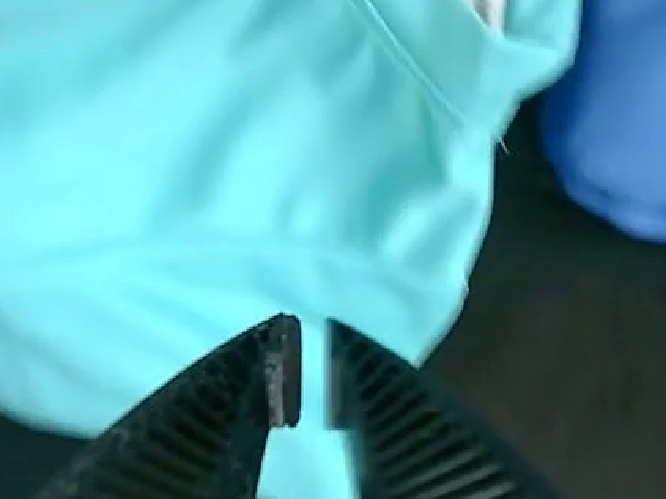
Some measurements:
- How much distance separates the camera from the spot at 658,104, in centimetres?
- About 18cm.
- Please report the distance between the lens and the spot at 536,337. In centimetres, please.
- About 24cm.
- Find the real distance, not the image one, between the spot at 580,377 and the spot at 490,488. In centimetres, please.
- About 16cm.
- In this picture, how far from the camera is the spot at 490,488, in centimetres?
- About 9cm.
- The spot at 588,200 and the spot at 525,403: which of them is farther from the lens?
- The spot at 525,403.
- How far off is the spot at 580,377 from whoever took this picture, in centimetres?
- About 24cm.
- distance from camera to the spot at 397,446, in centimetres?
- About 10cm.
